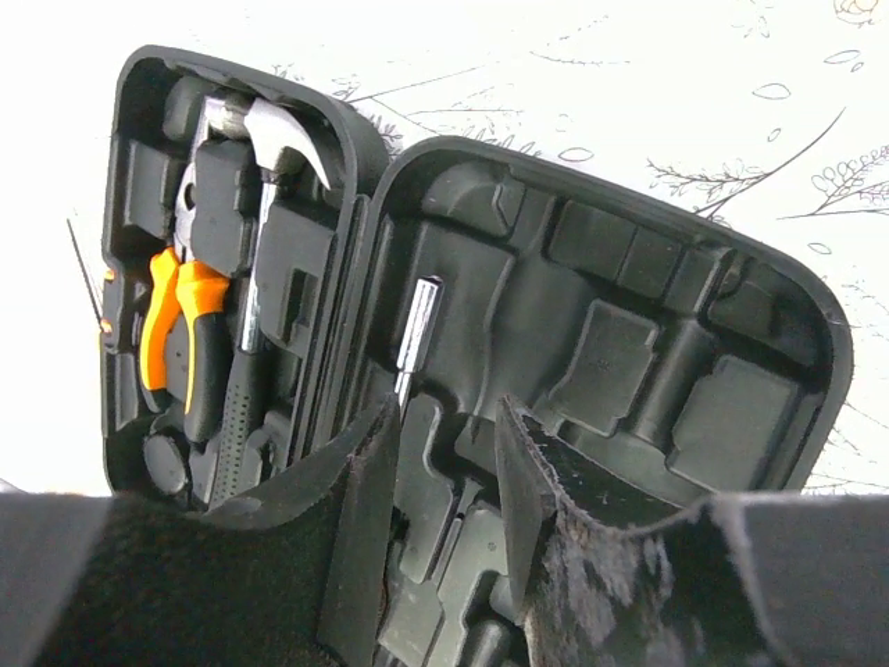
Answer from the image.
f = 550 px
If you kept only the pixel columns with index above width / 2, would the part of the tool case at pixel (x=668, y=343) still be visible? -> yes
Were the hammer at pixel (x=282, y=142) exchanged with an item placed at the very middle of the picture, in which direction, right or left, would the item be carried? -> left
